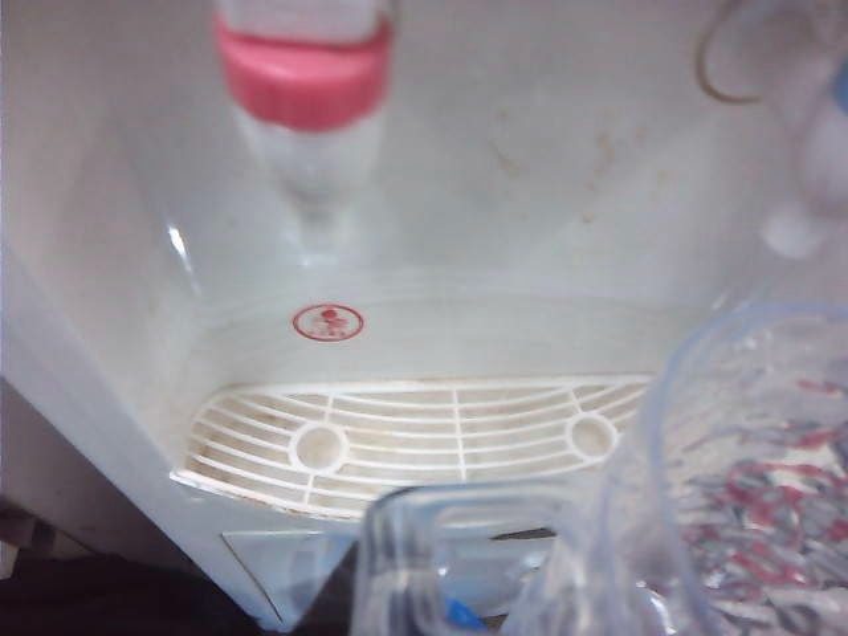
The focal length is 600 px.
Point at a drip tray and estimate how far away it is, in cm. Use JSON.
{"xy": [425, 444], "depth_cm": 25.8}
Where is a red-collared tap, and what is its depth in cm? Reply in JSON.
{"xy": [305, 78], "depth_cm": 8.4}
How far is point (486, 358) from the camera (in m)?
0.258
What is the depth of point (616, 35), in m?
0.135
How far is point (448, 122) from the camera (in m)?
0.152
